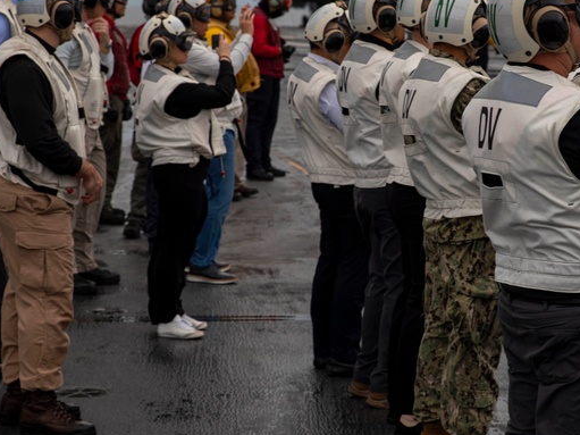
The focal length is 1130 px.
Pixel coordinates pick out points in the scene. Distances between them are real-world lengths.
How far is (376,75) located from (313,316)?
5.53ft

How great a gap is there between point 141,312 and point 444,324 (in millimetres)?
3491

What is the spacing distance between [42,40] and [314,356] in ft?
8.31

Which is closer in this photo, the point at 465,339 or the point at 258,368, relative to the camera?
the point at 465,339

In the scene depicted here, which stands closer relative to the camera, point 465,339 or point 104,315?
point 465,339

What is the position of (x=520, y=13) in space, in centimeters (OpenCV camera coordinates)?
(74, -66, 359)

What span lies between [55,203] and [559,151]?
9.47ft

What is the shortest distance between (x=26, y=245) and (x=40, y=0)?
3.85 feet

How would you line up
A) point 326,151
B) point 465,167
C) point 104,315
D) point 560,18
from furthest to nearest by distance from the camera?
point 104,315
point 326,151
point 465,167
point 560,18

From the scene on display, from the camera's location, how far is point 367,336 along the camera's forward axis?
616 centimetres

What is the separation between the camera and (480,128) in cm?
368

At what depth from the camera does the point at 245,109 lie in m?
12.5

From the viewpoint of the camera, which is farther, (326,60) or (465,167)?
(326,60)

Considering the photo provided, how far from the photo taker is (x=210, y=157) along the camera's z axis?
23.5 ft

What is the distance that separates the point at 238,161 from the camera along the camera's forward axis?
1340 cm

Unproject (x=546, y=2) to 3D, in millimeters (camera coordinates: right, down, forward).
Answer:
(822, -688, 3558)

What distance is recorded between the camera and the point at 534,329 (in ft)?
11.6

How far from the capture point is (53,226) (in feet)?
18.1

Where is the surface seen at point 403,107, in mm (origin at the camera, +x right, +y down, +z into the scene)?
(510, -495, 5050)

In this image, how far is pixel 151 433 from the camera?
573cm

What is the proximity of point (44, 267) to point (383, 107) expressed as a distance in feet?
5.99

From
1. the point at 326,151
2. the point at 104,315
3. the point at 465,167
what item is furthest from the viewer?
the point at 104,315

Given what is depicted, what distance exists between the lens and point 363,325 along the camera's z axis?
6.16 meters
